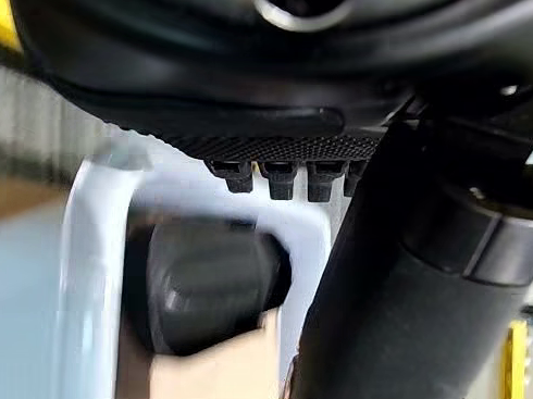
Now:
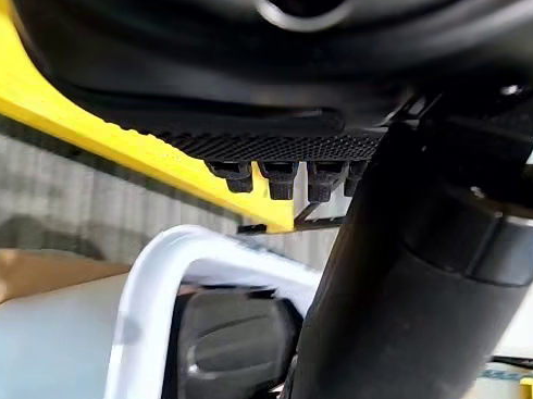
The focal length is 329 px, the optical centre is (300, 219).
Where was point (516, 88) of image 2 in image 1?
on the gripper
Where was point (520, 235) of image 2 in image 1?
on the gripper
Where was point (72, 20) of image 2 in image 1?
on the gripper
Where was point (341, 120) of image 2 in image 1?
on the gripper
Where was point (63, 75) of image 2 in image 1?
on the gripper
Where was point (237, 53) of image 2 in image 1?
on the gripper
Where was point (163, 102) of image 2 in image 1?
on the gripper
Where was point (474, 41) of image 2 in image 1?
on the gripper
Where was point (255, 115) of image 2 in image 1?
on the gripper
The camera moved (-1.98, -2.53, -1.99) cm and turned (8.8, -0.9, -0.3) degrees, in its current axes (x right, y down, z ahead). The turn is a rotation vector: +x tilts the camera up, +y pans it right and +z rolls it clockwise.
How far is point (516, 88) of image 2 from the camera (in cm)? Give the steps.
Match in image 1: it moves with the camera, so can't triangulate
Depth by eye ≈ 5.4 cm
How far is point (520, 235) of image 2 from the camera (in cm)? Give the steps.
Match in image 1: it moves with the camera, so can't triangulate
Depth by eye ≈ 5.5 cm
